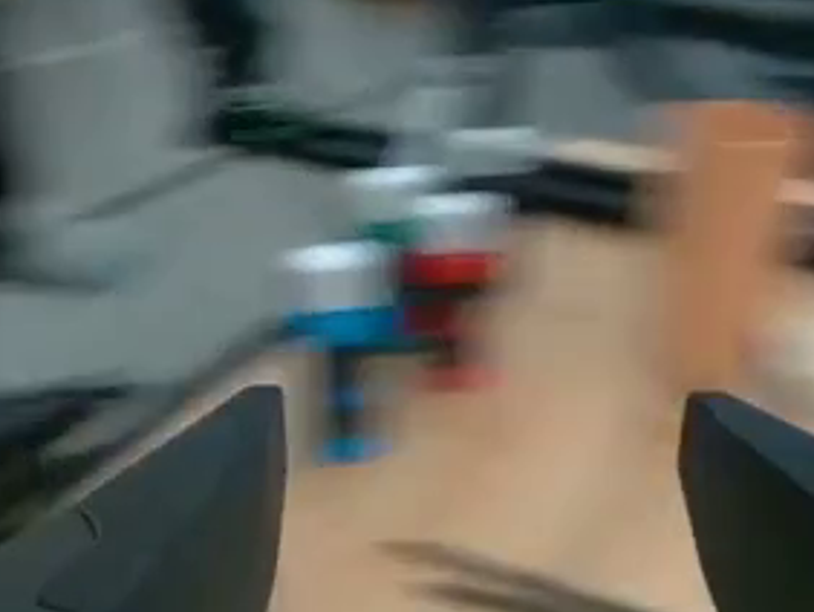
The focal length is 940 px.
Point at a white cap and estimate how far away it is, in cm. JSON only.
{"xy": [336, 272], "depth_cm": 39.7}
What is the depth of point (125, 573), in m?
0.064
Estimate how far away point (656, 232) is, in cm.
66.1
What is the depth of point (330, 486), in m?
0.421
